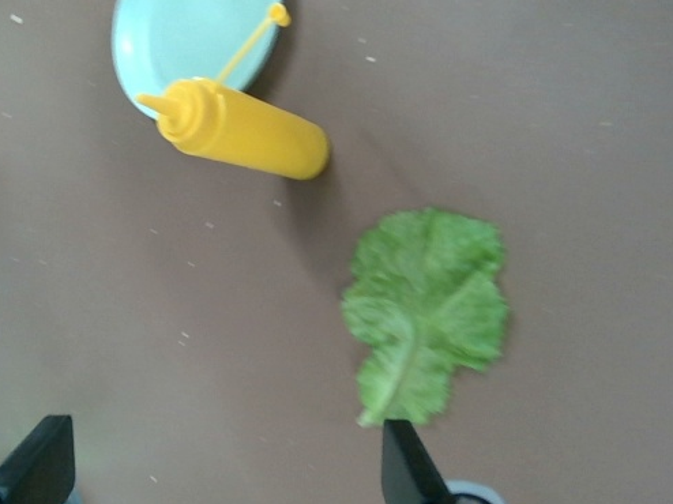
> Suppose the yellow squeeze bottle located at (x=214, y=121) is pushed on its right side, camera view. Does it slide toward the lettuce?
no
> Which of the yellow squeeze bottle located at (x=214, y=121) or the lettuce sits with a smaller gap to the image's upper border?
the yellow squeeze bottle
> In a 180-degree rotated copy of this photo, is the gripper to the left of the lettuce?
no
